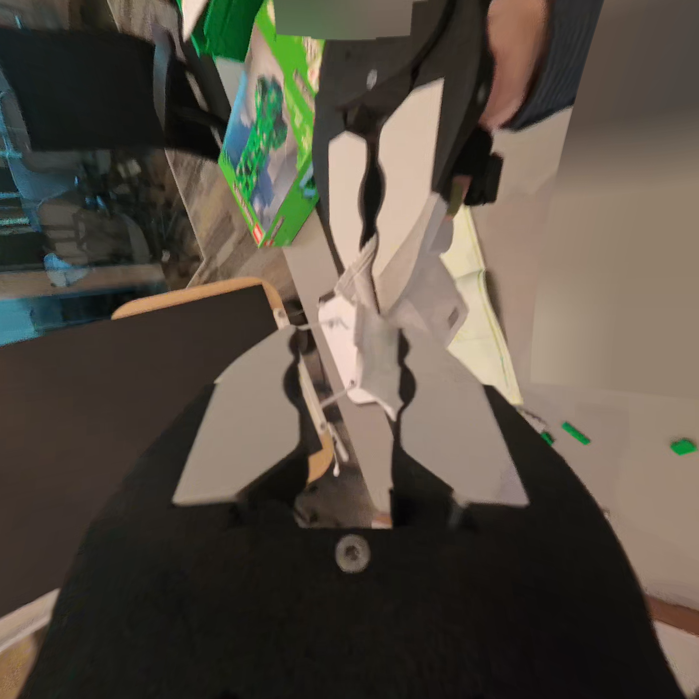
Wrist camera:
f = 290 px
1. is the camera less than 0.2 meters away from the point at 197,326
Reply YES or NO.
NO
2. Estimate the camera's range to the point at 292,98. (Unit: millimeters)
429 millimeters
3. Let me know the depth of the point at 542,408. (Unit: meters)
0.386 meters
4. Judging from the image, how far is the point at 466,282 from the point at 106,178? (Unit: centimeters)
376.6 centimeters
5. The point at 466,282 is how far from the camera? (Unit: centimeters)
39.4 centimeters
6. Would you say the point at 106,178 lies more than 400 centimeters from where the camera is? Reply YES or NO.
NO
